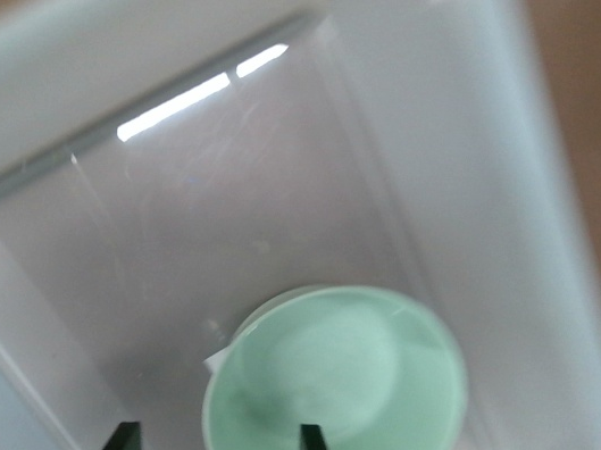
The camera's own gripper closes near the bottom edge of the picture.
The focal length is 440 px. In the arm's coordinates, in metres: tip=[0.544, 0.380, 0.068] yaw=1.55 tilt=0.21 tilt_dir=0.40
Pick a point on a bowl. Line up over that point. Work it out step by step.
Bowl: at (347, 392)
Going straight down, the gripper lands at: (216, 372)
Offset right in the image ≈ 0.072 m
Offset up in the image ≈ -0.027 m
Image right, in the arm's axes = (cos(yaw), sin(yaw)) = (cos(1.55), sin(1.55)) = (0.021, 1.000)
Image up, in the arm's axes = (-sin(yaw), cos(yaw)) = (-1.000, 0.021)
Move = offset right × image right + offset up × image up = 0.072 × (0.021, 1.000) + (-0.027) × (-1.000, 0.021) = (0.029, 0.071) m
Target = tip + move = (0.544, 0.380) + (0.029, 0.071) = (0.573, 0.451) m
Distance to move = √(0.029² + 0.071²) = 0.077 m
Lined up to begin with (within 0.02 m)? 0.077 ≥ 0.02, so no
